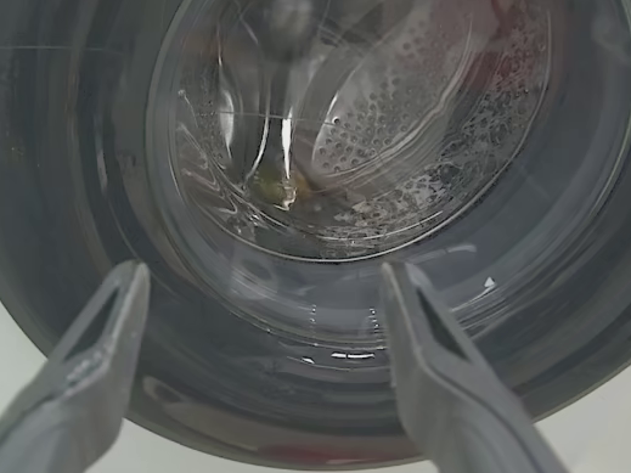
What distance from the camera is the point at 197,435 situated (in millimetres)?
406

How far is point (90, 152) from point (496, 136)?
0.266m

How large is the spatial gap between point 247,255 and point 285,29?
0.497 ft

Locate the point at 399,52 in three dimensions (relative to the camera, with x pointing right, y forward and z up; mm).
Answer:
(51, 372, 111)

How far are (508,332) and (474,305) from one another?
3.2cm

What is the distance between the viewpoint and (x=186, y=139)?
36.1cm

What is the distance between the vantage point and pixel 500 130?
41.4 centimetres

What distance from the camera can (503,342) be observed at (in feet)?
1.491

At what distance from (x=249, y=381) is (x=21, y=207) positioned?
19.0 cm

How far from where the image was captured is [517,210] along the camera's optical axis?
444mm

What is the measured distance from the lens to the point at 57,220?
0.324 m

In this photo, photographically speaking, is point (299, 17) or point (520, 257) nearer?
point (299, 17)

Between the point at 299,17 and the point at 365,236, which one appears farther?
the point at 365,236

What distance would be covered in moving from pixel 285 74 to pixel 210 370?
0.199 meters

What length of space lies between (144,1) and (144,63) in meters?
0.033

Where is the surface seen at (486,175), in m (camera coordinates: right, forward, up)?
(0.121, 0.435, 0.042)

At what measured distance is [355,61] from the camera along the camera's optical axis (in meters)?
0.372

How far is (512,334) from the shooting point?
1.489 ft

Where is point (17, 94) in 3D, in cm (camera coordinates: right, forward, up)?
(-14.7, 28.4, 7.1)

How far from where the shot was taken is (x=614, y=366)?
469mm
